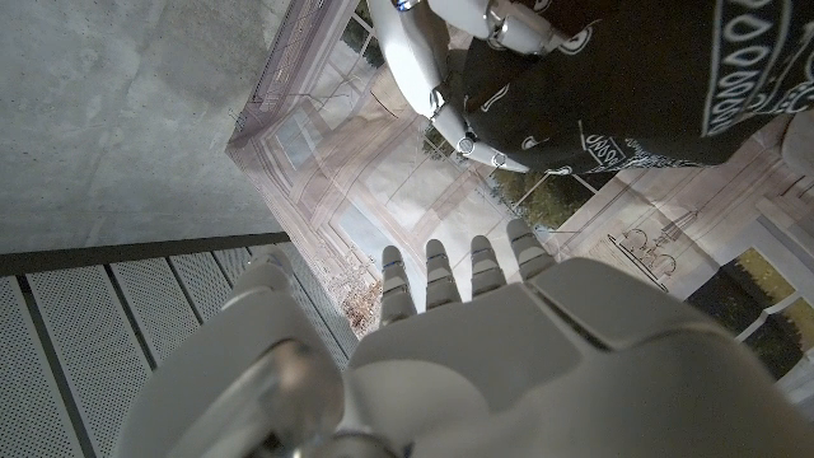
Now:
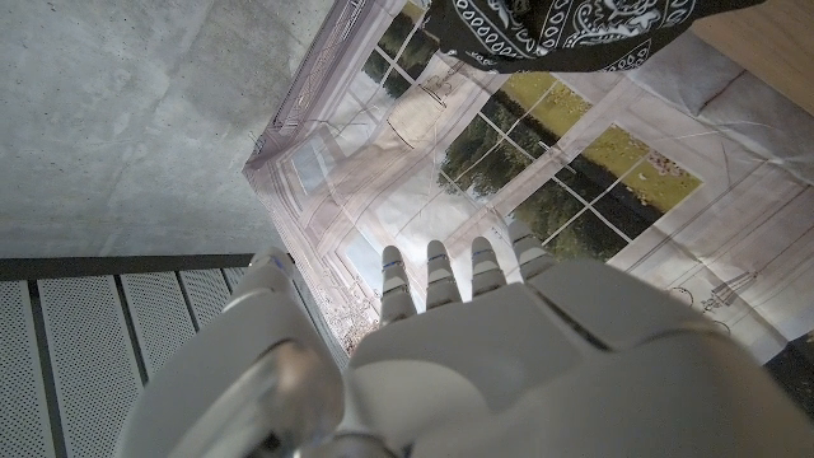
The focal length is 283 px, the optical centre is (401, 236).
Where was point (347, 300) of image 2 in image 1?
[344, 268]
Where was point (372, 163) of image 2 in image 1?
[357, 135]
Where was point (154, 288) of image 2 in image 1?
[147, 275]
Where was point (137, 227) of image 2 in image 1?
[122, 214]
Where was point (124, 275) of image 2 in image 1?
[113, 264]
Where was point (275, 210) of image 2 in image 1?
[265, 187]
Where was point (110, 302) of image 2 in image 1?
[104, 291]
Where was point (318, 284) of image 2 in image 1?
[314, 255]
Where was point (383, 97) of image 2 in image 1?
[364, 67]
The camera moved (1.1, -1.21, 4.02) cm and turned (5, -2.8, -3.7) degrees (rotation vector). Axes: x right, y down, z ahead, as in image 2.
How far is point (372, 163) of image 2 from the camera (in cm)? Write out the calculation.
Match in image 1: (357, 135)
Lens distortion: small
Without the rotation = (357, 135) rotated by (-5, 2.8, 3.7) degrees = (378, 160)
Parallax in x = 378 - 372 = 6 px, too small to triangulate
Depth ~ 67.4 cm
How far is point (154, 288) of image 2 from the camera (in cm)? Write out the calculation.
Match in image 1: (147, 275)
Lens distortion: small
Without the rotation = (147, 275) rotated by (-5, 2.8, 3.7) degrees = (165, 283)
Parallax in x = 165 - 154 = 11 px
Pixels from centre = 165 - 401 = -236 px
Depth = (focal length * move right - pixels from centre * move ahead) / parallax = (283 * 1.1 - (-236) * 4.02) / 11 = (311.3 - (-948.72)) / 11 = 1260.02 / 11 = 114.5 cm
